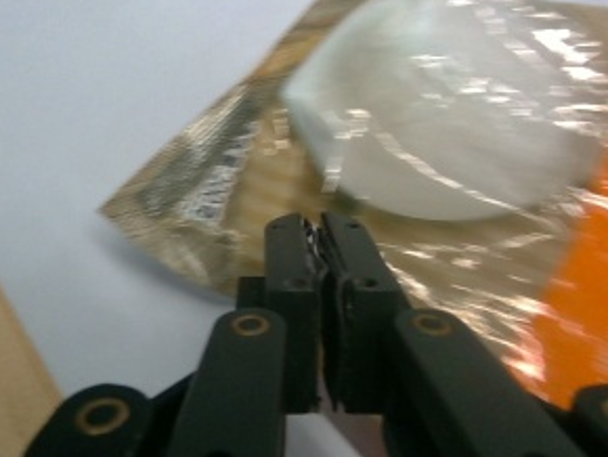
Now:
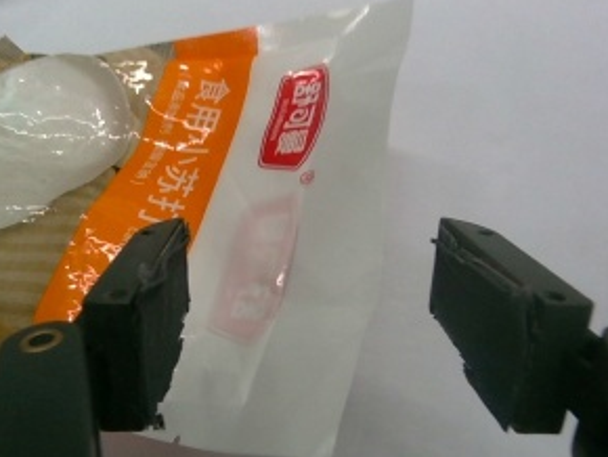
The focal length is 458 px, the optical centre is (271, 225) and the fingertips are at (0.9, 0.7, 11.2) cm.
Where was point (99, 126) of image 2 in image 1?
[566, 114]
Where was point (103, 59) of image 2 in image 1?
[557, 11]
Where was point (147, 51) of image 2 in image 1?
out of view
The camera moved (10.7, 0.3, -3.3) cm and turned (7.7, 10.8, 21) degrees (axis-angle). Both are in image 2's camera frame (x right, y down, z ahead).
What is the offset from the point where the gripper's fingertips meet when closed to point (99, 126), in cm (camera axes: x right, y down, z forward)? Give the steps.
Same point in image 1: (566, 114)
Lens distortion: small
With the camera's turn undone = (566, 114) rotated by (-7.7, -10.8, -21) degrees = (410, 111)
Shift in x = 410 - 99 = 311 px
Pixels from centre = 410 - 271 = 139 px
Depth = (focal length * move right - pixels from centre * move ahead) / shift = (458 * 10.7 - 139 * (-3.3)) / 311 = (4900.6 - (-458.7)) / 311 = 5359.3 / 311 = 17.2 cm
Right of the camera = (x - centre x) * depth / focal length = (99 - 271) * 17.2 / 458 = -6.5 cm
Down from the camera = (y - centre y) * depth / focal length = (126 - 225) * 17.2 / 458 = -3.7 cm
From the fingertips = (right, down, depth) - fingertips = (-6.5, -3.7, 17.2) - (0.9, 0.7, 11.2) = (-7.4, -4.4, 6.0) cm
Would the fingertips close on that exact spot? no
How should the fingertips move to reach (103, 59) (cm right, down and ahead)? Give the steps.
Same point in image 1: (557, 11)
Lens distortion: small
With the camera's turn undone = (557, 11) rotated by (-7.7, -10.8, -21) degrees = (368, 33)
Shift in x = 368 - 103 = 265 px
Pixels from centre = 368 - 271 = 97 px
Depth = (focal length * move right - pixels from centre * move ahead) / shift = (458 * 10.7 - 97 * (-3.3)) / 265 = (4900.6 - (-320.1)) / 265 = 5220.7 / 265 = 19.7 cm
Right of the camera = (x - centre x) * depth / focal length = (103 - 271) * 19.7 / 458 = -7.2 cm
Down from the camera = (y - centre y) * depth / focal length = (59 - 225) * 19.7 / 458 = -7.1 cm
From the fingertips = (right, down, depth) - fingertips = (-7.2, -7.1, 19.7) - (0.9, 0.7, 11.2) = (-8.1, -7.8, 8.5) cm
Would the fingertips close on that exact spot? no
